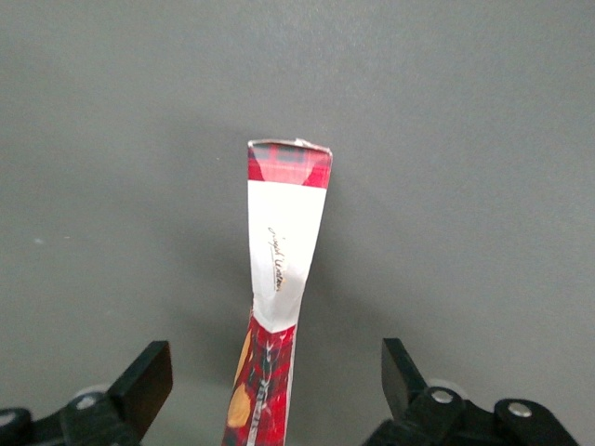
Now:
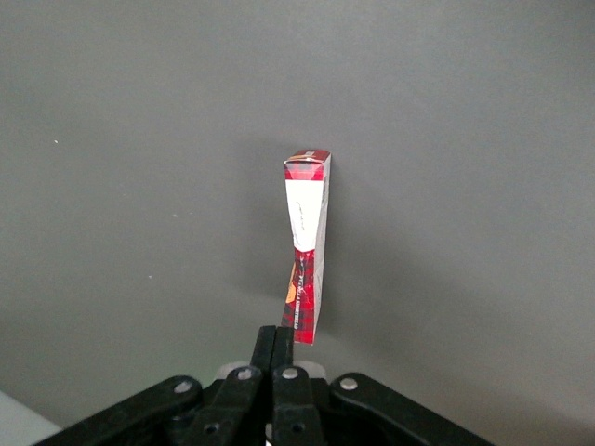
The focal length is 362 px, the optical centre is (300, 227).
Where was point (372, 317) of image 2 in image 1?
[370, 414]
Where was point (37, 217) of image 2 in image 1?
out of view
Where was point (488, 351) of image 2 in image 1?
out of view
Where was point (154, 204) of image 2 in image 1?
[3, 223]
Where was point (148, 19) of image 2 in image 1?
out of view
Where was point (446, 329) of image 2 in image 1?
hidden
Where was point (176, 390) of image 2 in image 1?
on the gripper
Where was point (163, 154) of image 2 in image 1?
[20, 135]
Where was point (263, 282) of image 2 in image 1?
[192, 358]
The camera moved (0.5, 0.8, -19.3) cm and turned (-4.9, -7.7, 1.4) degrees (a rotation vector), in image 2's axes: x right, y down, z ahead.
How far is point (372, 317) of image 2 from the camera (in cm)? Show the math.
Same point in image 1: (370, 414)
Lens distortion: small
Without the rotation = (370, 414) rotated by (4.9, 7.7, -1.4) degrees = (422, 380)
Disparity in y = 380 − 317 = 63 px
Pixels from centre = 380 − 227 = 153 px
Depth = (focal length × move down − pixels from centre × move ahead) ÷ disparity = (362 × 0.8 − 153 × (-19.3)) ÷ 63 = (289.6 − (-2952.9)) ÷ 63 = 3242.5 ÷ 63 = 51.5 cm
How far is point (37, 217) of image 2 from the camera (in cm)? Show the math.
Same point in image 1: out of view, so can't triangulate
Depth by eye ≈ 56.6 cm
